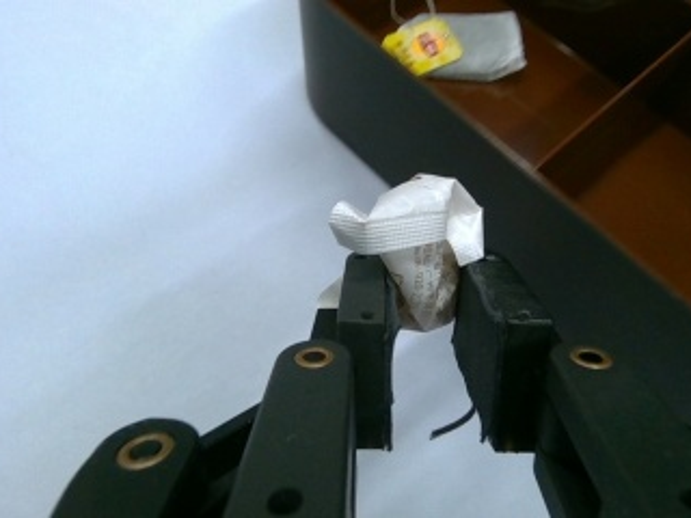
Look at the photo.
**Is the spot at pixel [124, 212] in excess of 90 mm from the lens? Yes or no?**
yes

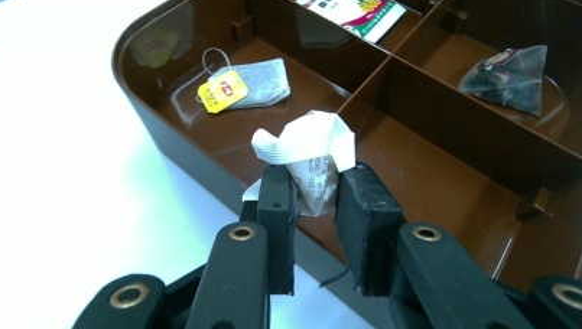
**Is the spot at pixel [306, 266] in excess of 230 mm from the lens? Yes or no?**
no

